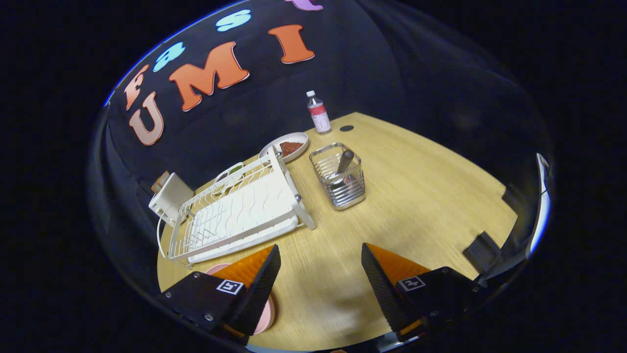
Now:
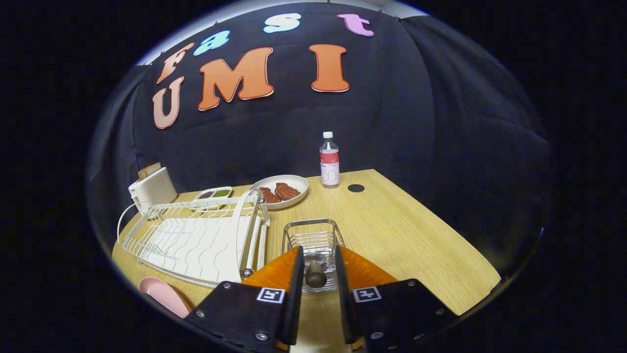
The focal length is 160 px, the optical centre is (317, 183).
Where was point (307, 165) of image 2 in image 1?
[298, 125]
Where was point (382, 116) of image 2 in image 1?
[349, 68]
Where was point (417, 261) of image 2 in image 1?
[414, 168]
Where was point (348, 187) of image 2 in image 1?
[340, 129]
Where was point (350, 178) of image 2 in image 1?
[339, 122]
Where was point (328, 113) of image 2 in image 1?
[303, 77]
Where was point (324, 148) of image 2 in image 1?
[311, 104]
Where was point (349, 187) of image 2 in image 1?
[340, 129]
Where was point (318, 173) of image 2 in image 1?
[312, 125]
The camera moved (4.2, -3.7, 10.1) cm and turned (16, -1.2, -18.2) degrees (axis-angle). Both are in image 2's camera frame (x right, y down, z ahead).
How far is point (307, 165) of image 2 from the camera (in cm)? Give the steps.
Match in image 1: (298, 125)
Lens distortion: too large to triangulate
Estimated depth ≈ 66.0 cm
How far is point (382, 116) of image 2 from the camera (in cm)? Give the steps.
Match in image 1: (349, 68)
Lens distortion: too large to triangulate
Estimated depth ≈ 59.8 cm
